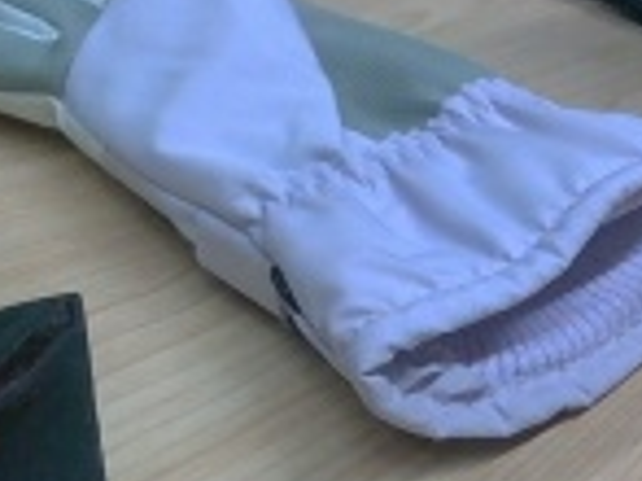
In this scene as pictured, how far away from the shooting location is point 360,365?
0.157 metres

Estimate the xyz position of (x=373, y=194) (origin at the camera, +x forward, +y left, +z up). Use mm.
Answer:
(195, -11, 9)

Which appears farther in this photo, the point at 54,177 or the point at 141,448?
the point at 54,177

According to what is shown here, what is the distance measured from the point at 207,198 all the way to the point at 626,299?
3.58 inches

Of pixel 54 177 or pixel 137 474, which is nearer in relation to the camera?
pixel 137 474

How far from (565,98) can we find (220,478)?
7.54 inches

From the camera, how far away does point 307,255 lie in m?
0.177

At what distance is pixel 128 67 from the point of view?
0.235 metres

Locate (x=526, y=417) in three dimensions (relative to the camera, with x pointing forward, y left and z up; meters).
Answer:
(0.175, -0.039, -0.034)

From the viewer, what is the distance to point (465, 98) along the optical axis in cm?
22.7

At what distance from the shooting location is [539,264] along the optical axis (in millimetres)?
172

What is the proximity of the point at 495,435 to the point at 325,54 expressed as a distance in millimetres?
129

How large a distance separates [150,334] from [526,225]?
82 mm

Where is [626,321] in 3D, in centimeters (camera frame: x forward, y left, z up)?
(19.7, -6.6, -1.7)

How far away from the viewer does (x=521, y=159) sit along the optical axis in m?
0.194

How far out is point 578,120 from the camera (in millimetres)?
202

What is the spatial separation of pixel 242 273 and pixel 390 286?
4.4cm

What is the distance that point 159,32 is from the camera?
23.9cm

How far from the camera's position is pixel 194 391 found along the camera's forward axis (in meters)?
0.191

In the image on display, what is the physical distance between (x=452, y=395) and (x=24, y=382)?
103mm
